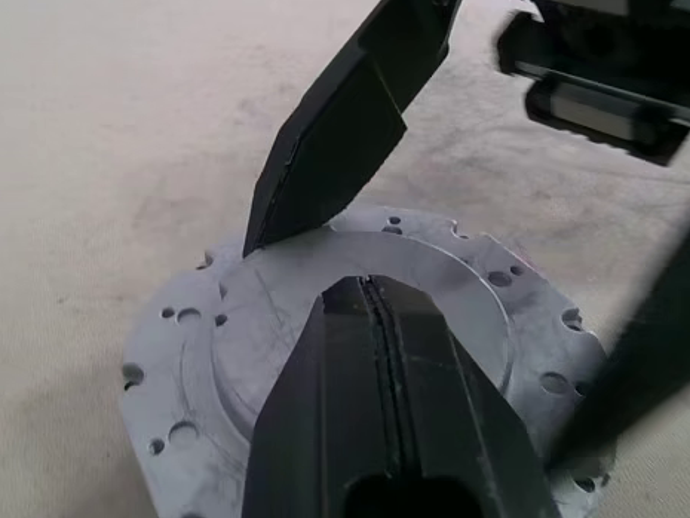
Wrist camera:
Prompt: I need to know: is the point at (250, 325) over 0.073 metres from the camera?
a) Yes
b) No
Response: a)

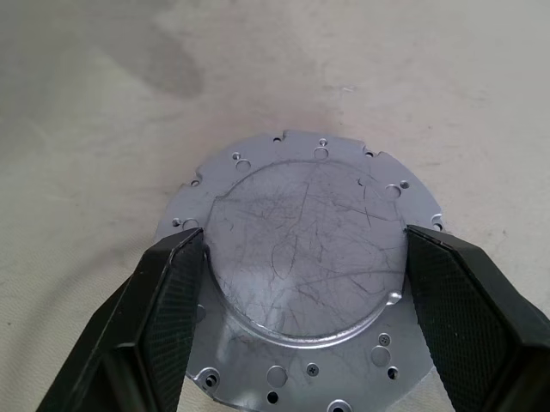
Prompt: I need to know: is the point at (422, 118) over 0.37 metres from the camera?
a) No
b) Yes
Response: a)

